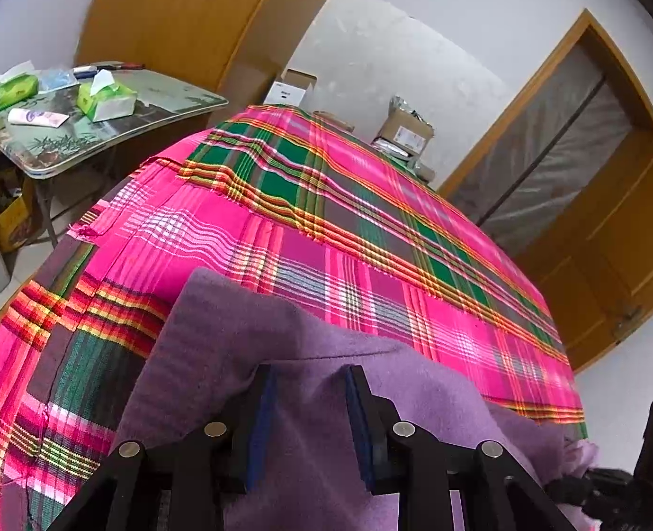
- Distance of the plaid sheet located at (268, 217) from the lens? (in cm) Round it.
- about 21 cm
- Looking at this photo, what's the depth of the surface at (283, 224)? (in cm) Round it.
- about 22 cm
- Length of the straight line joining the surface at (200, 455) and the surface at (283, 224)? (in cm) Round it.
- about 18 cm
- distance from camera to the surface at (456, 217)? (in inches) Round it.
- about 20 in
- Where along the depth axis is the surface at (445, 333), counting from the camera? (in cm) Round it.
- about 24 cm
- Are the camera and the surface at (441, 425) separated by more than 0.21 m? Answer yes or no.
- no
